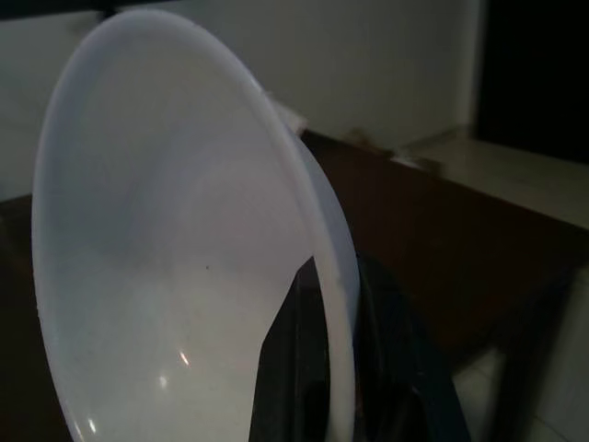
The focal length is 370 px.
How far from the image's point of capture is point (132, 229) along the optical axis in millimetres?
154

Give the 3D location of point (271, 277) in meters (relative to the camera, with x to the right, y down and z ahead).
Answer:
(-0.007, 0.020, 0.123)

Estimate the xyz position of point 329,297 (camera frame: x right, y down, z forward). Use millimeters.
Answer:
(6, 15, 68)

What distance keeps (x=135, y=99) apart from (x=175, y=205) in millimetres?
42

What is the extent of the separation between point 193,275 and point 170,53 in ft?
0.276

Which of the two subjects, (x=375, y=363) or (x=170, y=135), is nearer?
(x=375, y=363)

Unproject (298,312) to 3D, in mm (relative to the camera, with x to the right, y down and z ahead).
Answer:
(1, 19, 74)

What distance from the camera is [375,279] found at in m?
0.080

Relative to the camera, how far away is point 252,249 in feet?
0.412

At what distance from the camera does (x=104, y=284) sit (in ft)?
0.511

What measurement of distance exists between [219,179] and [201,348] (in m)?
0.070

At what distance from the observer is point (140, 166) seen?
0.464 feet

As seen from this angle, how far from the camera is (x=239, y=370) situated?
0.139 m

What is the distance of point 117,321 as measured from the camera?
0.155 metres

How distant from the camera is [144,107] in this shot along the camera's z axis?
0.399ft

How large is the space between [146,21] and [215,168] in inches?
1.98

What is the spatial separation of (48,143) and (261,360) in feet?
0.376

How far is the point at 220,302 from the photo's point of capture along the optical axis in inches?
5.65

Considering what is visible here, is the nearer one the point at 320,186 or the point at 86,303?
the point at 320,186

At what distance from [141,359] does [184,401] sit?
25 mm

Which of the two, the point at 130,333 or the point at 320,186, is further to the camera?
the point at 130,333
